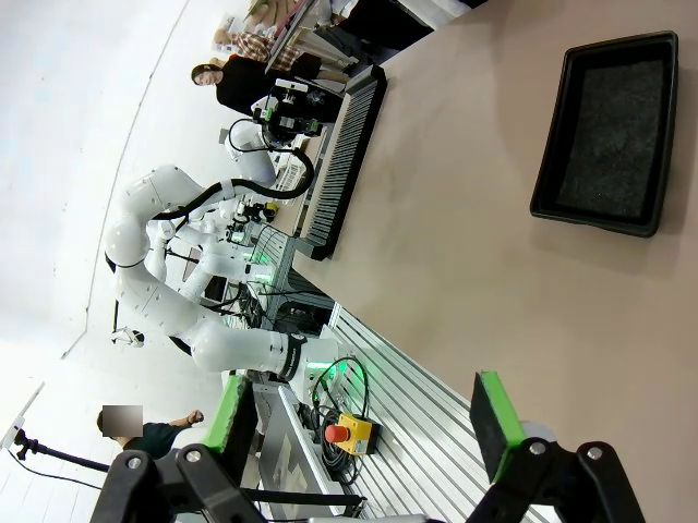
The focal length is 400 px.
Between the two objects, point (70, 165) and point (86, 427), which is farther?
point (70, 165)

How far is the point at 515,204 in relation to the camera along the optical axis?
1.342 ft

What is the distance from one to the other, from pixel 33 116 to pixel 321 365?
5465 mm

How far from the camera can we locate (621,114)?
0.899ft

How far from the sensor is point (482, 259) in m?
0.440

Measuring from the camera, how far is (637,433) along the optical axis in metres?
0.217

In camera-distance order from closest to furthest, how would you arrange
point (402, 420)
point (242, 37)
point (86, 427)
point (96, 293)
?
point (402, 420) < point (86, 427) < point (242, 37) < point (96, 293)

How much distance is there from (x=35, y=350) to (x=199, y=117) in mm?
3684

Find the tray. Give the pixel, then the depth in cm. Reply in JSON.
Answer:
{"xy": [605, 135], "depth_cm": 28.9}

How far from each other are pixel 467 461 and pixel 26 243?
19.511 ft

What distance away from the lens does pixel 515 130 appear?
431 mm

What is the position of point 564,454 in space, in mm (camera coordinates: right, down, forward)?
(59, 51, 88)

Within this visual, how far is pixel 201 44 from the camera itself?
4364mm

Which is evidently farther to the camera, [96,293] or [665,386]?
[96,293]

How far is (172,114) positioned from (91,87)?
126.3 cm

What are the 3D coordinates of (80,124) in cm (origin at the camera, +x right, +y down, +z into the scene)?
(-357.0, -192.5, 405.9)

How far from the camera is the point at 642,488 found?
0.194 meters

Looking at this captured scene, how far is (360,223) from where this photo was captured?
0.797 metres
